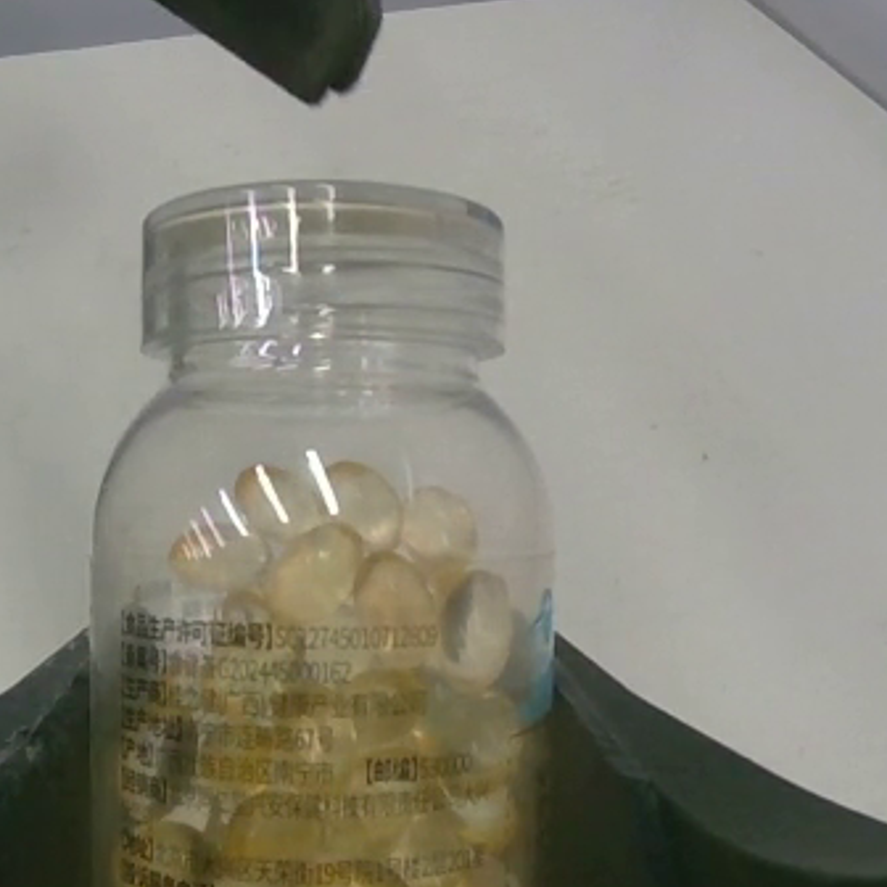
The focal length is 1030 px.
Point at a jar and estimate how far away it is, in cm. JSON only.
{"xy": [320, 608], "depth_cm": 9.1}
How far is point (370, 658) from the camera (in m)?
0.09
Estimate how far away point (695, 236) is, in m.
0.60
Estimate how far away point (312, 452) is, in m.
0.09
